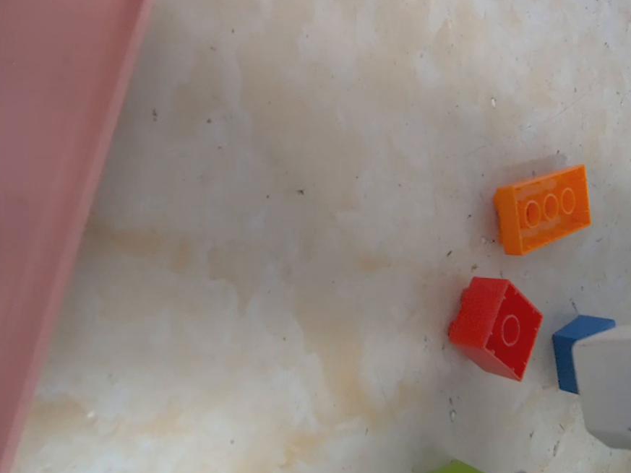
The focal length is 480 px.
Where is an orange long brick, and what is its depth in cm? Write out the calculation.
Position in the image: (541, 206)
Edge pixels: (535, 178), (553, 240)
Size in pixels = sqrt((553 - 535)^2 + (240 - 178)^2) = 65 px
True size: about 3.2 cm
Depth = focal length * true size / size in pixels = 480 * 3.2 / 65 = 23.6 cm
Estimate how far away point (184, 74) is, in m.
0.157
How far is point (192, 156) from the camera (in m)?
0.159
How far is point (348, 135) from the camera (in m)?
0.192
